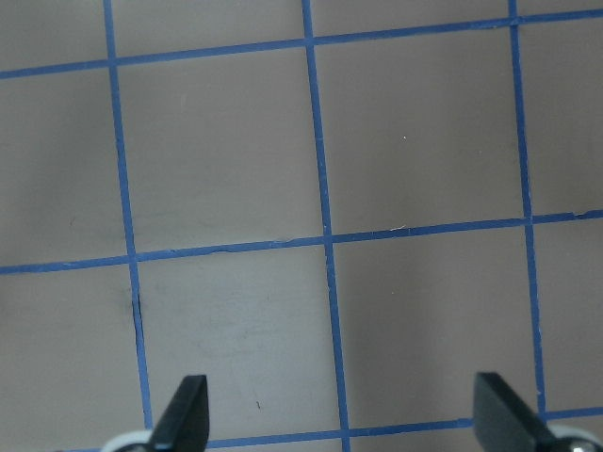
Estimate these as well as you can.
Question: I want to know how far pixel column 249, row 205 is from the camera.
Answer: 53.0cm

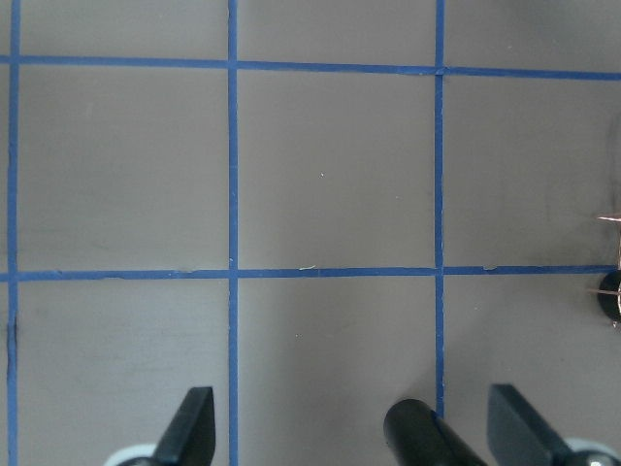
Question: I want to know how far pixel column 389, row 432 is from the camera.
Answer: 49.5cm

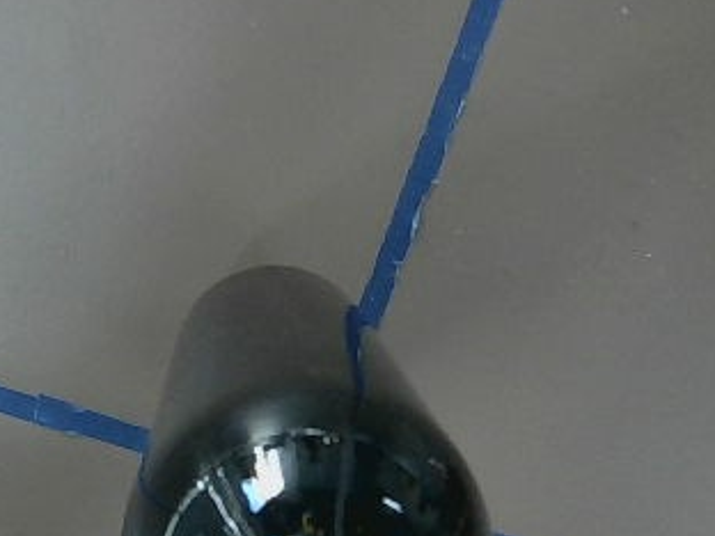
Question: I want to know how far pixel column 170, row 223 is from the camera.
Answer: 36.3cm

